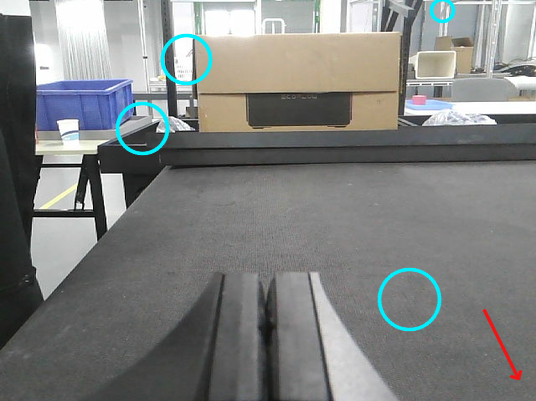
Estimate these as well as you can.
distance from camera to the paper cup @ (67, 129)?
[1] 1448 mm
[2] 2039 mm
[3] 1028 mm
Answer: 1
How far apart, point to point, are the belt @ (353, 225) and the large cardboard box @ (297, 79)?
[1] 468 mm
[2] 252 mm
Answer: 1
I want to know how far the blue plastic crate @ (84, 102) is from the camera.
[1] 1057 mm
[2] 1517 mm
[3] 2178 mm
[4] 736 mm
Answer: 2
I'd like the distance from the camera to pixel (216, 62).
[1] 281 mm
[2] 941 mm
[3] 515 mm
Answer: 2
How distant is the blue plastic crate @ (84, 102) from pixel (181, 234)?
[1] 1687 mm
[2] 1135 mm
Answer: 2
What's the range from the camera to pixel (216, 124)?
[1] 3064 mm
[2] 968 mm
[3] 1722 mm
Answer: 2
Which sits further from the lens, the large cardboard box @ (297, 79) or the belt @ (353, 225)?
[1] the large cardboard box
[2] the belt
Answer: 1
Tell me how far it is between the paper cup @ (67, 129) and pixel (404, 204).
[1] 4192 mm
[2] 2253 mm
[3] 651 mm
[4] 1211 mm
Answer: 4
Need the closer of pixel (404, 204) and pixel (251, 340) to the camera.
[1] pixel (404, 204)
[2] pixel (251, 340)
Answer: 2
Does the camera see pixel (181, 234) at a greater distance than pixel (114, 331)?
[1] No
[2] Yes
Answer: 2
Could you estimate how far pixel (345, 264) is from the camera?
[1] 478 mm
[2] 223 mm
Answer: 1
